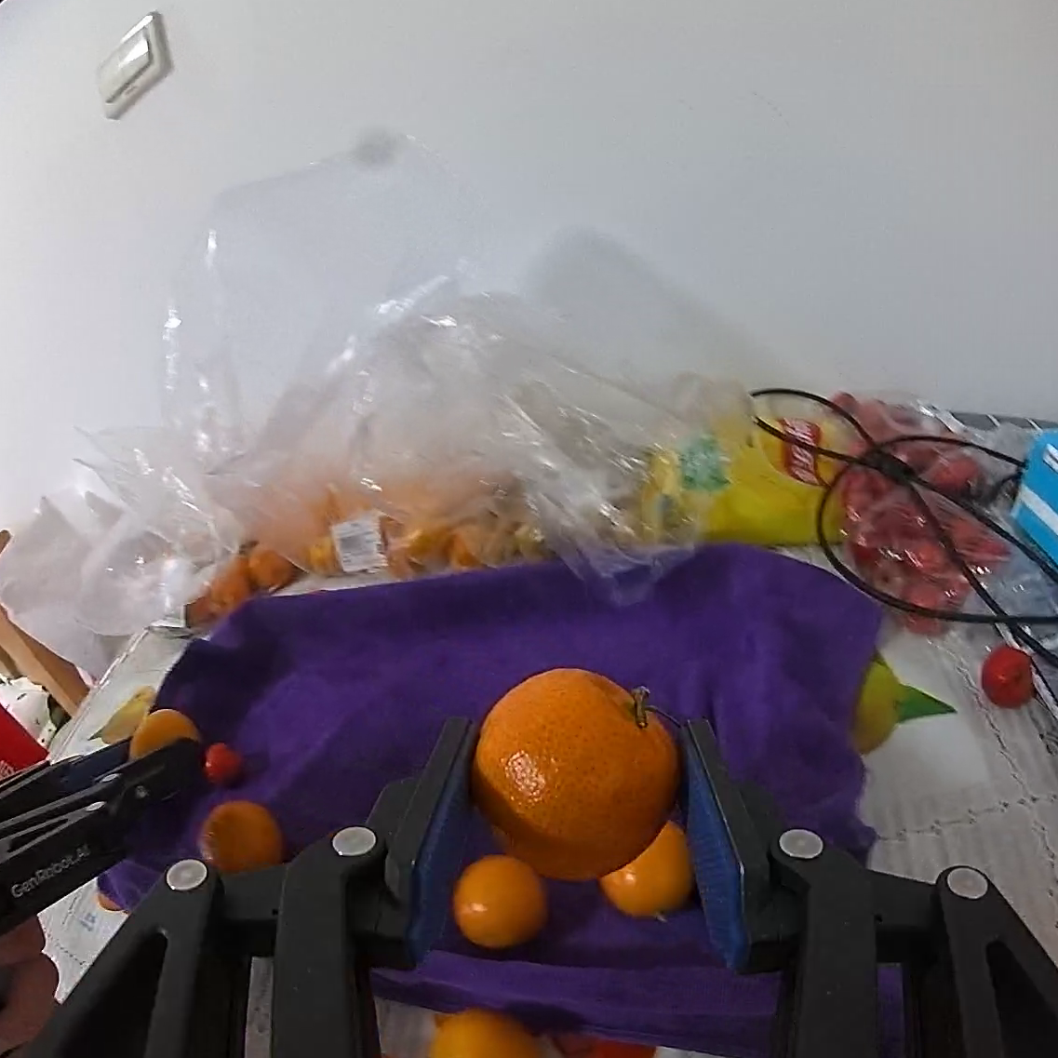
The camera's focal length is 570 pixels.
If the aim is to nudge the red fruit at 1009,680 so it ends up nearer the tangerine at 574,764, should the gripper contact the red fruit at 1009,680 on its right or left side from the camera's perspective?
=> Right
In 'from the camera, the tangerine at 574,764 is on the ___ of the red fruit at 1009,680', which option is correct, left or right?
=> Left
If a grayscale depth render shows close things white and distant things black, which would be whiter, the tangerine at 574,764 or the red fruit at 1009,680?
=> The tangerine
If this scene were split into depth-ordered layers for compositing, would the layer for the tangerine at 574,764 sit above the layer for the red fruit at 1009,680?
=> Yes
